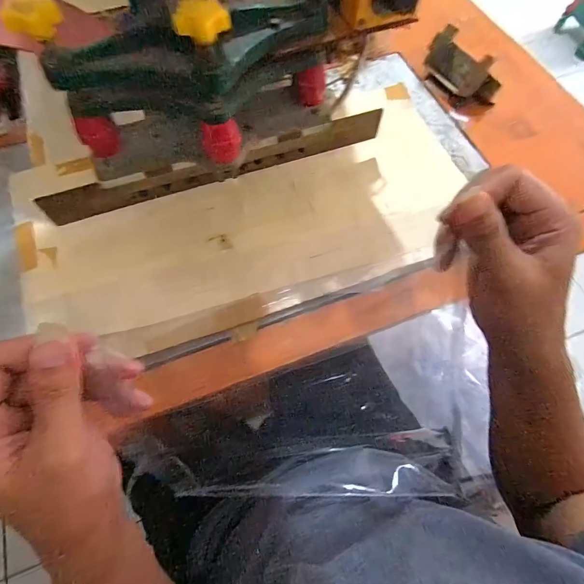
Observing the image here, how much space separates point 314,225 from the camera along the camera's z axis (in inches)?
18.18

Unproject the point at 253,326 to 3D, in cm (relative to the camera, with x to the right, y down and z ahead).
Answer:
(-4.5, 4.0, 40.0)

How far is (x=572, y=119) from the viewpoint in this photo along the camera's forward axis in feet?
1.772

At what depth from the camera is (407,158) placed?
505mm

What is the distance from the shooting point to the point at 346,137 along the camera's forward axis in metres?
0.443

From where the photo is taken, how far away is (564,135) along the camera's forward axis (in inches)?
21.70

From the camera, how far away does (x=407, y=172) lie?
49.2cm

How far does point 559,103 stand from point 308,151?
17.10 inches

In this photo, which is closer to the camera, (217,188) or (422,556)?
(422,556)

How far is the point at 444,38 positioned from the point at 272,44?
1.382ft

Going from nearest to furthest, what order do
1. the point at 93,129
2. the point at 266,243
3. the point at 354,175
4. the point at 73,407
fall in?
the point at 73,407 < the point at 93,129 < the point at 266,243 < the point at 354,175

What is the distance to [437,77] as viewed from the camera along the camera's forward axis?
0.569 meters

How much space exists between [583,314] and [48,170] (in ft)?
5.925

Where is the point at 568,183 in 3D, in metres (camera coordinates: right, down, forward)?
(0.451, -0.178, 0.560)

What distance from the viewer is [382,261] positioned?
422mm

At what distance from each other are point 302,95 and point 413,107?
0.936ft

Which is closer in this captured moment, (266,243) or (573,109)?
(266,243)

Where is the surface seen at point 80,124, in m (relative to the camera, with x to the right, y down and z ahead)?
(-0.201, -0.159, 0.327)

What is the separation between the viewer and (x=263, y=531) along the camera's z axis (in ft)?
1.086

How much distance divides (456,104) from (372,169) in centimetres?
19.9

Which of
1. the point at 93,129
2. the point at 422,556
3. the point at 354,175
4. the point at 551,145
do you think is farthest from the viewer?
the point at 551,145

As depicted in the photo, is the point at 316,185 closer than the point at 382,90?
Yes

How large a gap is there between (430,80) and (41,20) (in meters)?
0.549
